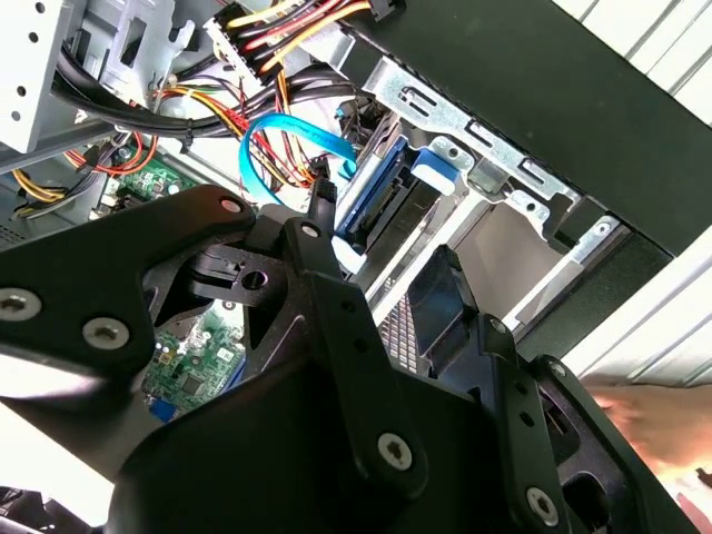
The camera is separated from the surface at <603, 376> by 392 mm.
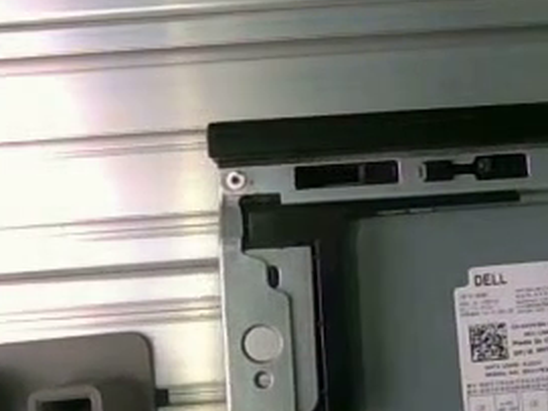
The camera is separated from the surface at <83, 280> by 388 mm.
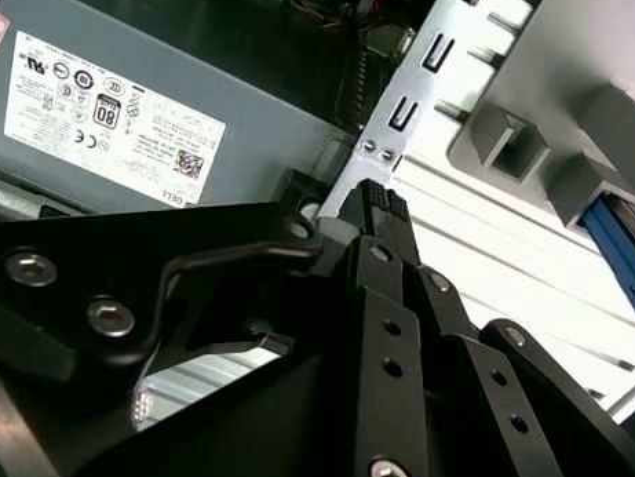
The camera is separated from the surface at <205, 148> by 210 mm.
